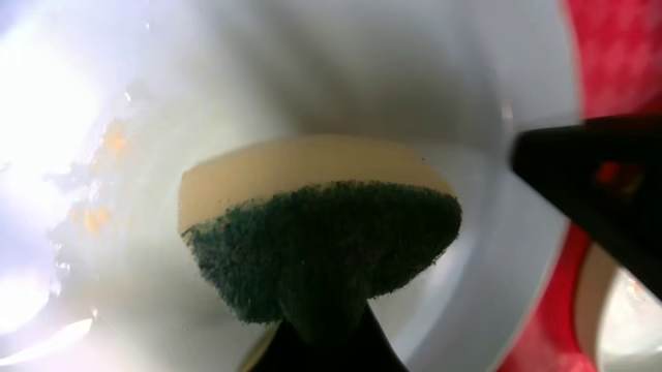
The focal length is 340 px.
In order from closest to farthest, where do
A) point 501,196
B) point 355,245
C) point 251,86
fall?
point 355,245 → point 251,86 → point 501,196

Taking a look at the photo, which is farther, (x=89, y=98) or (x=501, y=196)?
(x=501, y=196)

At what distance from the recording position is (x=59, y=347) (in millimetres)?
84

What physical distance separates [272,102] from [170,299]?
56 mm

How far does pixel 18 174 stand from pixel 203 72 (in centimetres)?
4.4

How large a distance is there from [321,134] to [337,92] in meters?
0.012

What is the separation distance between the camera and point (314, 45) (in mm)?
86

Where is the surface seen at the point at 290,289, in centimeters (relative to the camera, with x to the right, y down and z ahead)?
(-0.7, 1.8, 6.0)

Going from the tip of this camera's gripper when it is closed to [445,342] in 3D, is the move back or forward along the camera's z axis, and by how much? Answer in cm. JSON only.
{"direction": "forward", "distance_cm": 4.2}

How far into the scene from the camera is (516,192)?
0.127 metres

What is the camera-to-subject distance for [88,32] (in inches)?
2.68

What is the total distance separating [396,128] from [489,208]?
0.178 ft

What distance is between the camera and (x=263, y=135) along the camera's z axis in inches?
3.26

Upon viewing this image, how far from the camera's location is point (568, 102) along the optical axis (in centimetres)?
11.5

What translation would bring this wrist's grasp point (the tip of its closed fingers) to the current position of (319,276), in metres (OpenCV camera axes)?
(-0.001, -0.018, -0.035)

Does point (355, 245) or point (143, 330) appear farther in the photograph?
point (143, 330)

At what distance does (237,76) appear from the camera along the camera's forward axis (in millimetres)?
80

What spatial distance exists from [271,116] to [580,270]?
177mm

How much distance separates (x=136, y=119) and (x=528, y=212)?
0.445 feet

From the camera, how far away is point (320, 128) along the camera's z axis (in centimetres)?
9.3

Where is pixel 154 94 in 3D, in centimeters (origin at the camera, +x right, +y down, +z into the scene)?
(-3.8, -2.0, 7.2)

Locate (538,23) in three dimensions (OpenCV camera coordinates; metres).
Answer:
(0.068, -0.054, 0.109)

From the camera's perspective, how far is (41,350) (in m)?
0.083

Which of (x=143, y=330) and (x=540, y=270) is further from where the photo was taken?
(x=540, y=270)

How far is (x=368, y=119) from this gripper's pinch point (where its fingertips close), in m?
0.055

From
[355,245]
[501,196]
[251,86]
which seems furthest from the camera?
[501,196]

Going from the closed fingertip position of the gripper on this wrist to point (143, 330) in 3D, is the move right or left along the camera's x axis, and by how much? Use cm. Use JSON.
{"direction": "left", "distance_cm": 4.8}
